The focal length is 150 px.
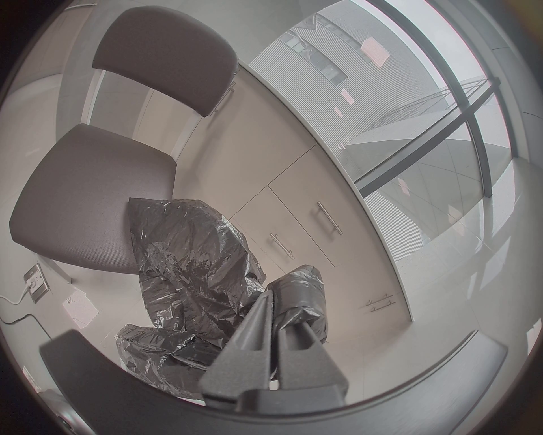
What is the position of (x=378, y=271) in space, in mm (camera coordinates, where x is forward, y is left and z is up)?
(537, -473, -236)

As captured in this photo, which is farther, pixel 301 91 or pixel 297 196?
pixel 301 91

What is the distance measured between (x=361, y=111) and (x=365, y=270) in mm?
846

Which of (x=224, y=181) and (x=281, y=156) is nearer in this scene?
(x=281, y=156)

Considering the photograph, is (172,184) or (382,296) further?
(382,296)

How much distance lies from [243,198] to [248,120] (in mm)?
288

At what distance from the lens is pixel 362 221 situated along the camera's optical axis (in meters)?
0.475

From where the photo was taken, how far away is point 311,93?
63.8 cm

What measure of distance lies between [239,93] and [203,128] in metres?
0.195

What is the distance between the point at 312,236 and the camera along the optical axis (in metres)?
0.557

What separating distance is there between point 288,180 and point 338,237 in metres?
0.285

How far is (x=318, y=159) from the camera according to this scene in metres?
0.435

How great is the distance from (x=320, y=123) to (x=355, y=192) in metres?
0.533

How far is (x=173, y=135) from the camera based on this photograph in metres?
0.531

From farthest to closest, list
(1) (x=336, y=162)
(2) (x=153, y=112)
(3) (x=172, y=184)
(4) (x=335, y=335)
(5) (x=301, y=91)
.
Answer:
(4) (x=335, y=335), (5) (x=301, y=91), (2) (x=153, y=112), (1) (x=336, y=162), (3) (x=172, y=184)

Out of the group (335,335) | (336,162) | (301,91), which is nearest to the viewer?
(336,162)

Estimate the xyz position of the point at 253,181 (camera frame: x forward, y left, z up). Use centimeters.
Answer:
(53.1, 6.6, 13.4)

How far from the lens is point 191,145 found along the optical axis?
0.533 m

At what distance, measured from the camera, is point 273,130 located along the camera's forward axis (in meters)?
0.433

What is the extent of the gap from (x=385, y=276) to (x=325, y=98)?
963 mm

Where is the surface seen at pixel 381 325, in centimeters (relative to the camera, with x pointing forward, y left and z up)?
(69.3, -73.5, -72.2)

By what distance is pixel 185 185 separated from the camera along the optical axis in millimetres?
635

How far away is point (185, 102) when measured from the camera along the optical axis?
29.4cm
